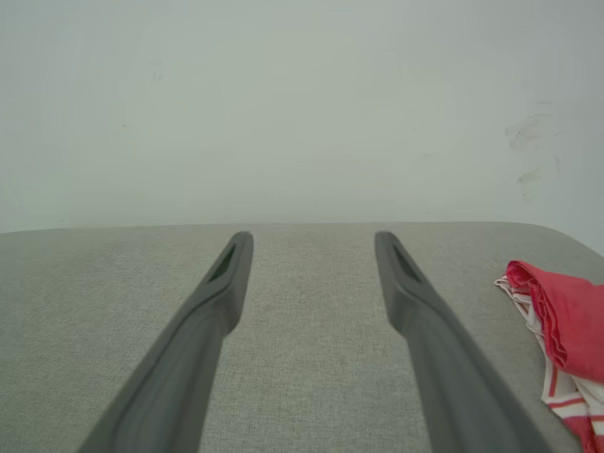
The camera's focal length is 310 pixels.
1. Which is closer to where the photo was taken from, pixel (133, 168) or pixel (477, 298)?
pixel (477, 298)
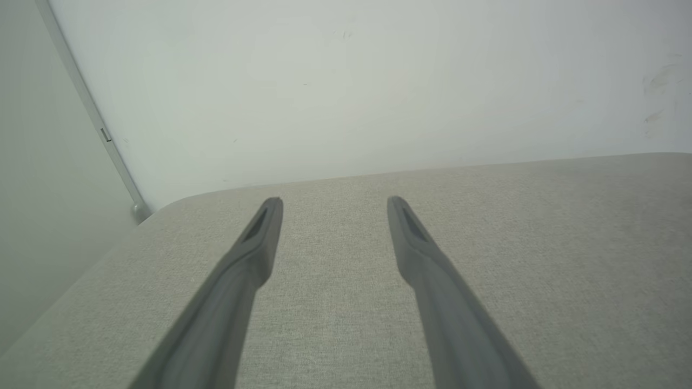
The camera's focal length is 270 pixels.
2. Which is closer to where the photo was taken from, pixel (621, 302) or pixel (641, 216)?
pixel (621, 302)
